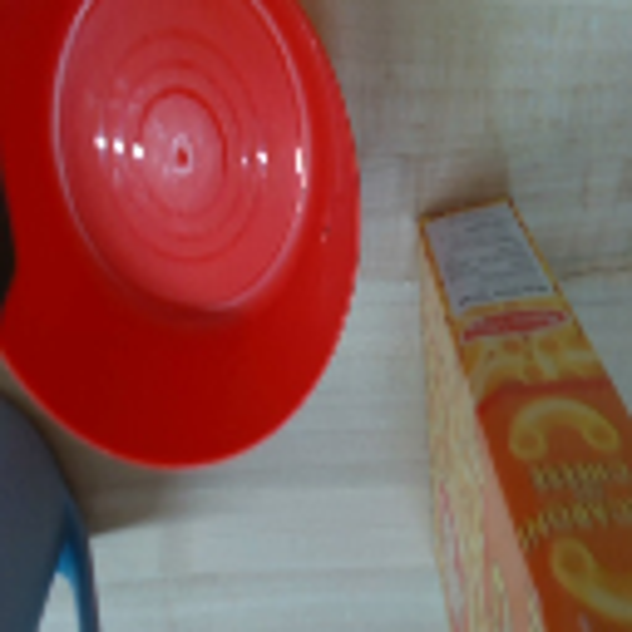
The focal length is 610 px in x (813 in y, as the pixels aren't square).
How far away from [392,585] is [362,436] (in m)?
0.059

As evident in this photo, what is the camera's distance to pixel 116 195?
0.635ft

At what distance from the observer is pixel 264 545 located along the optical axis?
9.72 inches

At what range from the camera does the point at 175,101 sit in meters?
0.185

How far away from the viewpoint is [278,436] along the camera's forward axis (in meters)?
0.229

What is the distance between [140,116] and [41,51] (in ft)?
0.096

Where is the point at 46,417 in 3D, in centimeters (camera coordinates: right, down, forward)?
(-9.8, 2.8, 22.4)

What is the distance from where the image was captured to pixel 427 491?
238 mm

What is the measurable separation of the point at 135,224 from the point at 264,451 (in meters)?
0.079

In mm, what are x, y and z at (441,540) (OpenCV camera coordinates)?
(44, 60, 217)

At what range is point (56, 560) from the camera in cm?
22.0

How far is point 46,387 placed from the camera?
0.586ft

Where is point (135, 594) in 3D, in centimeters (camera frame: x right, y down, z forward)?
(-7.5, 8.7, 25.5)

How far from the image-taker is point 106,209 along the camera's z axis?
0.194 metres

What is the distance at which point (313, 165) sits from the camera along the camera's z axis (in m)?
0.187

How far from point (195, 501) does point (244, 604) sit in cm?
4.5

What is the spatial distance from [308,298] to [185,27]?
6.9 centimetres

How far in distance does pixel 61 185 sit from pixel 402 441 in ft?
0.444
